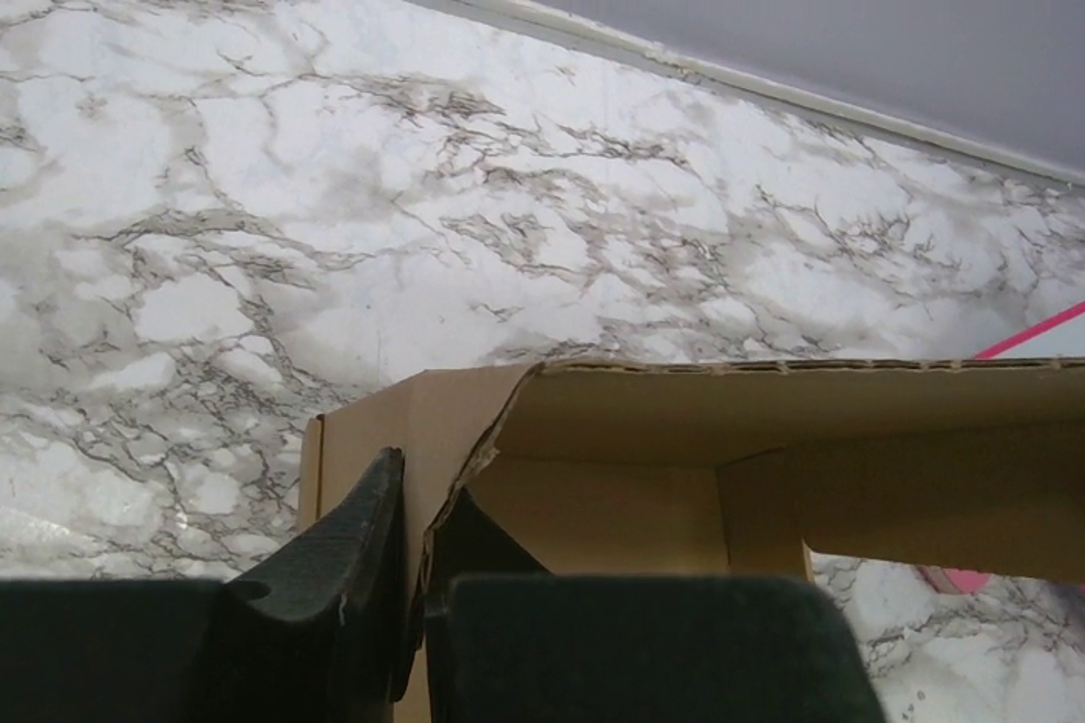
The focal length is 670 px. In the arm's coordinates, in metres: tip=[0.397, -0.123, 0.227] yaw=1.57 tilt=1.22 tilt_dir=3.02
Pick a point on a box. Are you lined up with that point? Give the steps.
Box: pixel (581, 479)
Spot straight below the gripper: (309, 545)
Gap right in the image ≈ 0.135 m
Gap up in the image ≈ 0.033 m
Image right, in the arm's axes = (cos(yaw), sin(yaw)) = (cos(1.57), sin(1.57)) = (0.001, 1.000)
Image up, in the arm's axes = (-sin(yaw), cos(yaw)) = (-1.000, 0.001)
Move = gap right * image right + gap up * image up = 0.135 * (0.001, 1.000) + 0.033 * (-1.000, 0.001) = (-0.033, 0.135) m
Target = tip + move = (0.397, -0.123) + (-0.033, 0.135) = (0.364, 0.012) m
Distance to move = sqrt((-0.033)^2 + 0.135^2) = 0.139 m
Lined up (within 0.02 m)? 0.139 >= 0.02, so no
